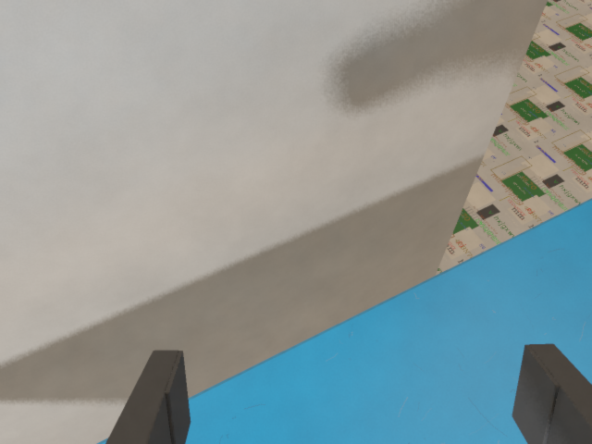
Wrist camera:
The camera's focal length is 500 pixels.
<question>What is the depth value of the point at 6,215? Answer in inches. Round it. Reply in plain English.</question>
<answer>The estimated depth of the point at 6,215 from the camera is 10in.</answer>
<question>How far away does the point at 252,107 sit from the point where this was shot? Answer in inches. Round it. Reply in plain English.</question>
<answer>Seen from the camera, the point at 252,107 lies at a depth of 11in.</answer>
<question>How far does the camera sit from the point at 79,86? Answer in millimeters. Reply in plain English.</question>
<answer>The point at 79,86 lies at roughly 229mm from the camera.</answer>
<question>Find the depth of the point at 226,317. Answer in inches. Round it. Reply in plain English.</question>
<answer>The z-distance from the camera to the point at 226,317 is 18in.</answer>
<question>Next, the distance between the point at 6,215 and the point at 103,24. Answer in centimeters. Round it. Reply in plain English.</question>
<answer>The actual distance between the point at 6,215 and the point at 103,24 is close to 12cm.</answer>
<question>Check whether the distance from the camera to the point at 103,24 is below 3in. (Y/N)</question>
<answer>N</answer>
